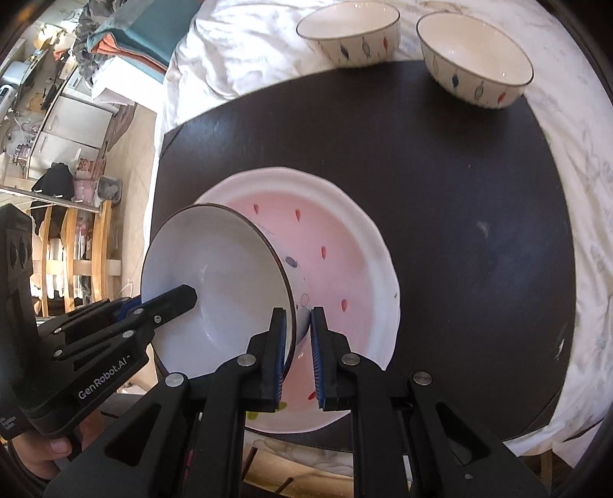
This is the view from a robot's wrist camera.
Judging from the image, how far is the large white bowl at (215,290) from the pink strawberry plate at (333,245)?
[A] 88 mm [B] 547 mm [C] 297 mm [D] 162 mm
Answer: A
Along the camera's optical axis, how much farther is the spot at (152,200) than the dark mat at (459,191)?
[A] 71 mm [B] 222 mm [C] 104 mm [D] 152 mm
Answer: D
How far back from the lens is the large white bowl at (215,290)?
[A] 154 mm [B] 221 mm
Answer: A
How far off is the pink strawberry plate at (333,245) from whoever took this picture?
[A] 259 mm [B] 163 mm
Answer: B
